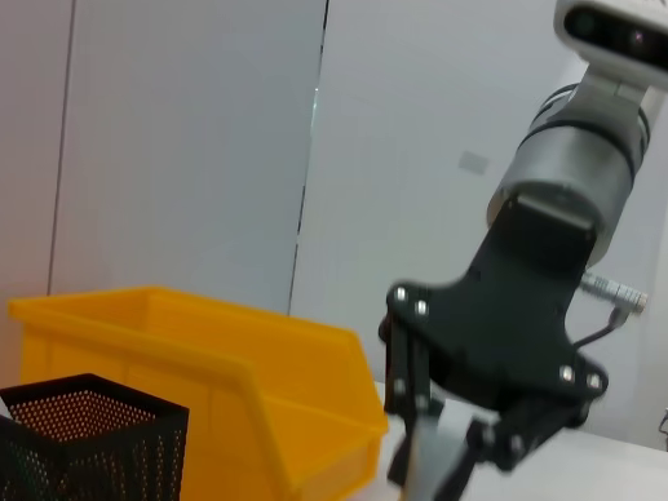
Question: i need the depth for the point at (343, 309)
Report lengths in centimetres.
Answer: 95.4 centimetres.

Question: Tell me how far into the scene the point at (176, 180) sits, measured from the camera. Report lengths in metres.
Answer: 0.714 metres.

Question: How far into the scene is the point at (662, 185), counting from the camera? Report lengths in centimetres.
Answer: 83.0 centimetres.

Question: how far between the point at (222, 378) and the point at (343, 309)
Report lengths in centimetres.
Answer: 51.9 centimetres.

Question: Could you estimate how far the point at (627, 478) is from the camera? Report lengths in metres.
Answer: 0.690 metres.

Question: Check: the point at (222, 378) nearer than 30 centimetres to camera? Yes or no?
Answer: No.

